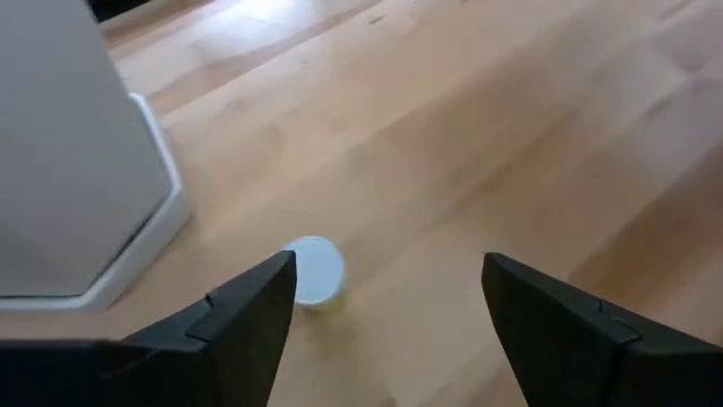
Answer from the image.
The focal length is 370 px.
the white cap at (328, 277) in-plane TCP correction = 24 millimeters left and 17 millimeters down
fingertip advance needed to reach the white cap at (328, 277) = 25 millimeters
